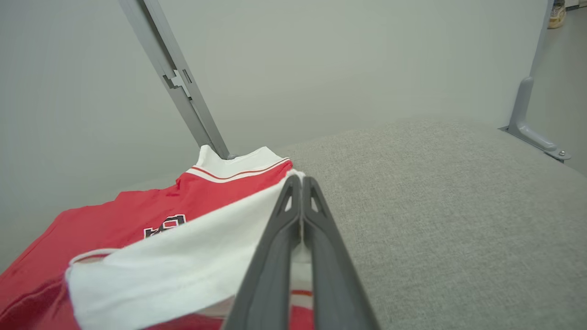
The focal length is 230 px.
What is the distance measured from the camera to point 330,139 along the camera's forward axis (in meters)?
0.38

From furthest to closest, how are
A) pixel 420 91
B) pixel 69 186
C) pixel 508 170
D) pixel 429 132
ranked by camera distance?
pixel 69 186
pixel 420 91
pixel 429 132
pixel 508 170

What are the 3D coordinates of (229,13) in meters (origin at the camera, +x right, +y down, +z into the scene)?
(-0.145, -0.345, 0.511)

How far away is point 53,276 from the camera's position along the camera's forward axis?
0.810ft

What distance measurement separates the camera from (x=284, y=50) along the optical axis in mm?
562

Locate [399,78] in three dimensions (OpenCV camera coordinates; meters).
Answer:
(0.293, -0.239, 0.622)

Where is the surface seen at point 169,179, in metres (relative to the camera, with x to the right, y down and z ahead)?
(-0.218, 0.028, 0.397)

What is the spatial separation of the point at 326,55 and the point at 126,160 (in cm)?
66.8

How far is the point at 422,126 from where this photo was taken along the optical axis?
0.35 metres

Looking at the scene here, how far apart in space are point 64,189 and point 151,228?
2.434 feet

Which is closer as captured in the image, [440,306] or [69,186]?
[440,306]

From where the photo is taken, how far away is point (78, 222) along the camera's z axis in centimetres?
34.2

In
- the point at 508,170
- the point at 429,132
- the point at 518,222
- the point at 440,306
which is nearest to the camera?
the point at 440,306

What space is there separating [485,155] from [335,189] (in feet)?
0.59

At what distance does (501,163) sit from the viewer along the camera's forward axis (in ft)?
0.80

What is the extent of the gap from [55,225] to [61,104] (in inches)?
16.70

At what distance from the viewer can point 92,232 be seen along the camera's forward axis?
0.31m

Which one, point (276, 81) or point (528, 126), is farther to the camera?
point (528, 126)

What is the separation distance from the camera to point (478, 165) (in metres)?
0.25

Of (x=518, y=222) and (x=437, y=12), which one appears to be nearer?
(x=518, y=222)

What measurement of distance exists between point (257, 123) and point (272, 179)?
0.40 metres

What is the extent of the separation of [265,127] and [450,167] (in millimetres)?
503

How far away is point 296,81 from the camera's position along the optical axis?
23.81 inches
